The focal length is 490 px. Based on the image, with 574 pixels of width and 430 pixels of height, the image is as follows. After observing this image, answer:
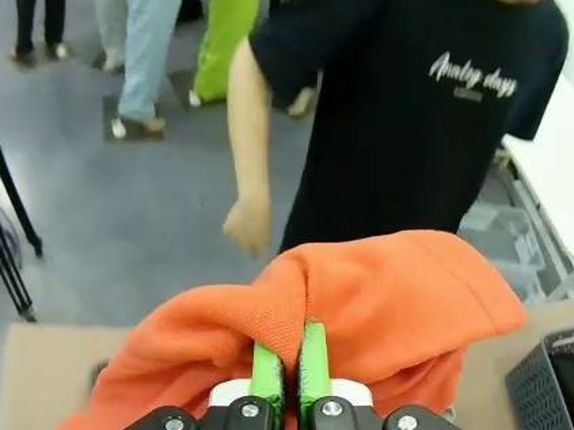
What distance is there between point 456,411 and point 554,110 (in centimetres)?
120.9

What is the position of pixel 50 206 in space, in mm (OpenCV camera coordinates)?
(-963, -26, 1854)

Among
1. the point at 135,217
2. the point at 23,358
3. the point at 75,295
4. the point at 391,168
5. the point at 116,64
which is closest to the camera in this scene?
the point at 23,358

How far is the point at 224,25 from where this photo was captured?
6.749 feet

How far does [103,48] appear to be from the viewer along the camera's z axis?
2.65 m

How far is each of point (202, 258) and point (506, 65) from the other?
1.41 metres

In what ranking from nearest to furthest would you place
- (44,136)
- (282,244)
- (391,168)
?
(391,168) → (282,244) → (44,136)

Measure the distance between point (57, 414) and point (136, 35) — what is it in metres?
1.60

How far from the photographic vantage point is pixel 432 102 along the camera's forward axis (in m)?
0.67

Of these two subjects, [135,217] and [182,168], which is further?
[182,168]

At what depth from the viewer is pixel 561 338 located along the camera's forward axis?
72.3 cm

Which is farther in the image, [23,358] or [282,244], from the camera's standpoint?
[282,244]

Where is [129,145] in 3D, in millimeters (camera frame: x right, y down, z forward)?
(-720, -314, 2160)

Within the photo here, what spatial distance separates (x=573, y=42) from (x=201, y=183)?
1.99m

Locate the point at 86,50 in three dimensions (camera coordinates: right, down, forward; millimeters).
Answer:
(-1177, -957, 2610)

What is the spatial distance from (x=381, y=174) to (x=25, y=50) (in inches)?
99.10

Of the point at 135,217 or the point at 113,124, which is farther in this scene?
the point at 113,124

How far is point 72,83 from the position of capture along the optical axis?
7.851 ft

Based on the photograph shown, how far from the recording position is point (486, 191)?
7.753 feet

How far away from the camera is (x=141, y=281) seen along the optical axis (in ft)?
5.64

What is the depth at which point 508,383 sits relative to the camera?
75.7 cm

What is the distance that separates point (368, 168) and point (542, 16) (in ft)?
1.18

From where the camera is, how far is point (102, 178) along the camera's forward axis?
2.00 m
